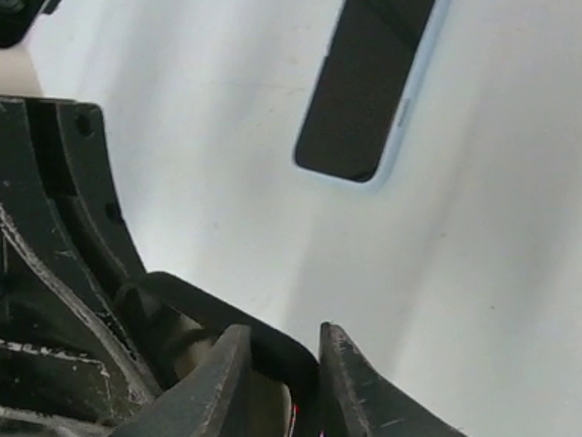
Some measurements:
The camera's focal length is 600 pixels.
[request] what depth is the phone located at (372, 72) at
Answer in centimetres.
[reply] around 40 cm
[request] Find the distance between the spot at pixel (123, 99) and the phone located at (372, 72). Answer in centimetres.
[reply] around 26 cm
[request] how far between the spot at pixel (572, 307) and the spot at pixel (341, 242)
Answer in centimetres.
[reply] around 15 cm
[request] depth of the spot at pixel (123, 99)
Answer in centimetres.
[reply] around 55 cm
